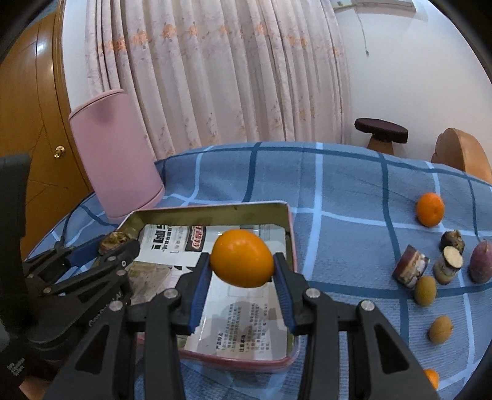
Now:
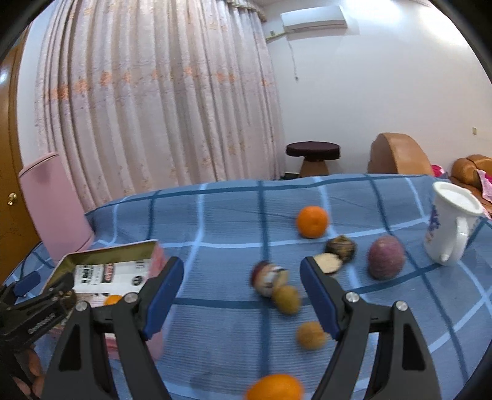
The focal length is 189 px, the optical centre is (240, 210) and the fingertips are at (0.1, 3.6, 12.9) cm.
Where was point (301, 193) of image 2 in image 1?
[417, 175]
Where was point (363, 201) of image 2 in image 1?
[463, 199]
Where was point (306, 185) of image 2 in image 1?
[421, 168]
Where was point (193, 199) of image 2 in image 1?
[309, 158]
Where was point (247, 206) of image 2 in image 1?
[369, 178]
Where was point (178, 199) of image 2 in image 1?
[287, 155]
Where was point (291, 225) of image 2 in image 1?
[408, 207]
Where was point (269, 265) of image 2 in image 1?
[417, 252]
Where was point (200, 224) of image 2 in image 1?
[318, 189]
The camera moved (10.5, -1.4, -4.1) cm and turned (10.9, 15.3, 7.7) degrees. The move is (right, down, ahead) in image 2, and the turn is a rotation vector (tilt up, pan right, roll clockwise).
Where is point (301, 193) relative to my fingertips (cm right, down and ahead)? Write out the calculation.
Same point in image 1: (417, 175)
Lens distortion: too large to triangulate
Estimated depth ≈ 30.2 cm
Right of the camera ≈ 10.2 cm
Down from the camera ≈ -3.0 cm
Offset = (right, down, depth) - fingertips = (10.2, -3.0, 30.2) - (0.1, 3.6, 12.9) = (10.1, -6.6, 17.3) cm
Would the fingertips close on that exact spot? no
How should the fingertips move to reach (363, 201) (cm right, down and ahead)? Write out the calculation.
Same point in image 1: (463, 199)
Lens distortion: too large to triangulate
Estimated depth ≈ 27.1 cm
Right of the camera ≈ 21.1 cm
Down from the camera ≈ -1.6 cm
Offset = (right, down, depth) - fingertips = (21.1, -1.6, 27.1) - (0.1, 3.6, 12.9) = (21.0, -5.2, 14.2) cm
Would the fingertips close on that exact spot? no
